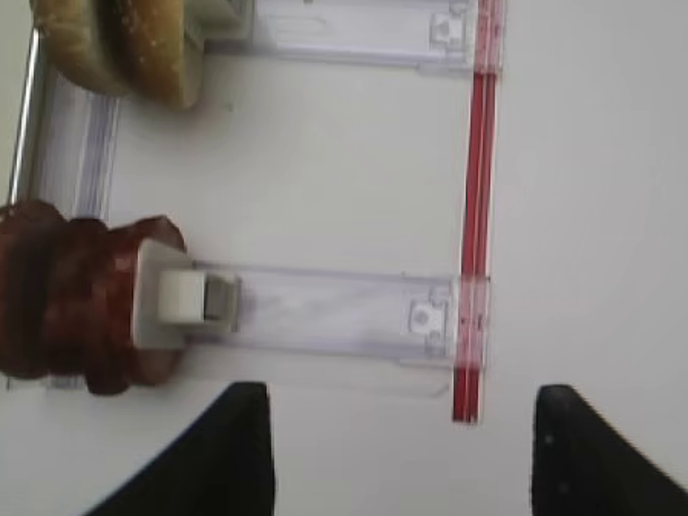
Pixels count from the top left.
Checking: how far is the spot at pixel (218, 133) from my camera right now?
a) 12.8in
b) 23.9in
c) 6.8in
a

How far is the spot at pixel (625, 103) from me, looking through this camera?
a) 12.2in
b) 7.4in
a

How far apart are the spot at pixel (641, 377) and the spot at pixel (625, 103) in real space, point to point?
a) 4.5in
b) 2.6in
a

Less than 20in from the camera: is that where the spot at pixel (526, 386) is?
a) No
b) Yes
b

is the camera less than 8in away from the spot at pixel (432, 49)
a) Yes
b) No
b

